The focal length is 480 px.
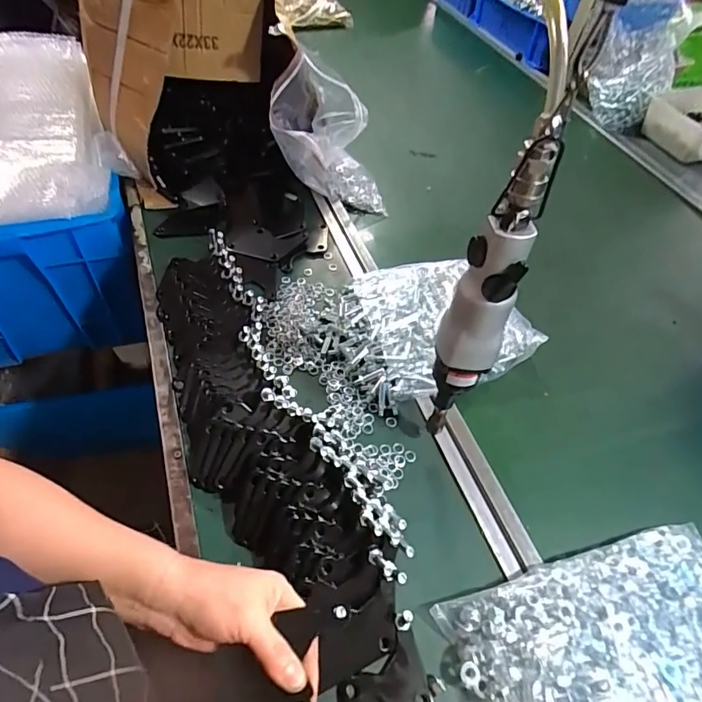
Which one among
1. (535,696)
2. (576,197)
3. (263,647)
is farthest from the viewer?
(576,197)

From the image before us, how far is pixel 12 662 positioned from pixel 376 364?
0.423m

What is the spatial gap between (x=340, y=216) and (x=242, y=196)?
0.164 meters

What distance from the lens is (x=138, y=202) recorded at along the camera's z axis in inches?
29.06

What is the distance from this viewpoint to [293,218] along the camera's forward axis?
756 millimetres

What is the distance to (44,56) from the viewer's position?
70.0 cm

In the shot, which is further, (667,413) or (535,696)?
(667,413)

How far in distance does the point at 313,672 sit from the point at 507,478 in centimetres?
29.4

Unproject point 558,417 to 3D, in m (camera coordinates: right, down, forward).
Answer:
(0.238, 0.078, 0.580)

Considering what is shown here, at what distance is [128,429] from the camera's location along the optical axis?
1.092 m

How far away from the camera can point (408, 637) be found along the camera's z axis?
409 millimetres

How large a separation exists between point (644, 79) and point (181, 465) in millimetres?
1208

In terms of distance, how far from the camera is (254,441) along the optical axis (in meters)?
0.471

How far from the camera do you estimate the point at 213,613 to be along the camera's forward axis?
0.314 metres

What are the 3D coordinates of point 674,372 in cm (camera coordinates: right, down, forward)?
(40.2, 2.8, 64.1)

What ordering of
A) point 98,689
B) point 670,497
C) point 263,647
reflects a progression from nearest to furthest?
1. point 98,689
2. point 263,647
3. point 670,497

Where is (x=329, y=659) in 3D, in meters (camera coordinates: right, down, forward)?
(-0.019, 0.249, 0.385)

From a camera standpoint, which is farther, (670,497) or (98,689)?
(670,497)

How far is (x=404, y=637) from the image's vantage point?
0.408 m

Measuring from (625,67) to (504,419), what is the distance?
3.136ft

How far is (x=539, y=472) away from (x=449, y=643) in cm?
20.9

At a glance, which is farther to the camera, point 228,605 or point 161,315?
point 161,315

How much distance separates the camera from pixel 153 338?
0.587 metres
